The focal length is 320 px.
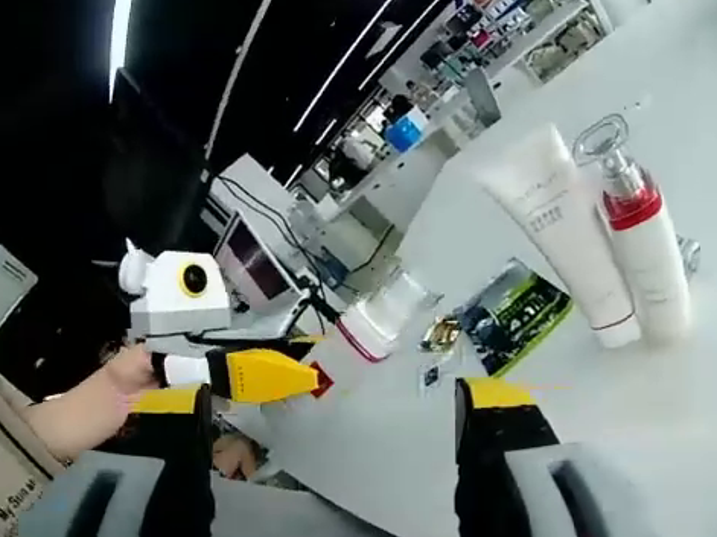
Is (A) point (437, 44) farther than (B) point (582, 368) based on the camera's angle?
Yes

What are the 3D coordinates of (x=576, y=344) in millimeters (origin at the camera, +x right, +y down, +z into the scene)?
(198, 72, 236)

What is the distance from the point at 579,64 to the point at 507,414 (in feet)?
3.488

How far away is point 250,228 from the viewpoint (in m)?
0.681

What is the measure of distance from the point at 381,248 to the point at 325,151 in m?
2.674

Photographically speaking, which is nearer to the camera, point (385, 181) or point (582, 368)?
point (582, 368)

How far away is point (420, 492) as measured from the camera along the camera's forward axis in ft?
0.810

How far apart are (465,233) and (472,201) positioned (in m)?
0.127

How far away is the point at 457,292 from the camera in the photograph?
480 mm

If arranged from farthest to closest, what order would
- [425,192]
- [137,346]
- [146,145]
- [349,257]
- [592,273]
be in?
[349,257], [425,192], [146,145], [137,346], [592,273]

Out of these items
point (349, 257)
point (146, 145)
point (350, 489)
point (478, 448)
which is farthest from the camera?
point (349, 257)

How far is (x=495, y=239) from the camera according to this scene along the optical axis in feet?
1.610

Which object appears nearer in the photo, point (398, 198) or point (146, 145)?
point (146, 145)

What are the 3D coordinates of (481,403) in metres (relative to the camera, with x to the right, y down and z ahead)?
(0.037, 0.040, 0.084)

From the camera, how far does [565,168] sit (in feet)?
0.477

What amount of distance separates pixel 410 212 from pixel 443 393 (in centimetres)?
285.1

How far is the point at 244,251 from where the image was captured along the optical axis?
0.760 metres

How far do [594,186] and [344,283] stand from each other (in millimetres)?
3925

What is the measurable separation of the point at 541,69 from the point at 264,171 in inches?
167.62

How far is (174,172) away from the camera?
1.798 feet

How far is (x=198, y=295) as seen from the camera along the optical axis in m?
0.221

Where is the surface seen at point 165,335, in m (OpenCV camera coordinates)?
(-0.136, 0.051, 0.196)

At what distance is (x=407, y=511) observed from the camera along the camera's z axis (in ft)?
0.773
